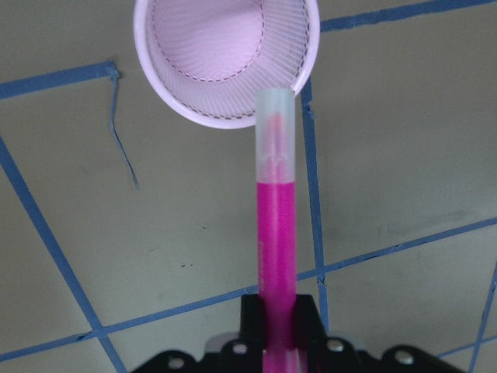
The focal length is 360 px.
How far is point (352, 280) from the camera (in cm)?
41.5
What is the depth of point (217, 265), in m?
0.36
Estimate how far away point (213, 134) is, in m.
0.30
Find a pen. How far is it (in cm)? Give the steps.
Location: (276, 225)
Opposite edges: (258, 231), (295, 230)
Size in pixels = √((295 - 258)² + (231 - 230)²) = 37 px
Real size ≈ 1.5 cm
Distance from the camera = focal length × real size / size in pixels = 360 × 1.5 / 37 = 14.6 cm
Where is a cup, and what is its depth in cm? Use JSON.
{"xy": [226, 54], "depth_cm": 26.1}
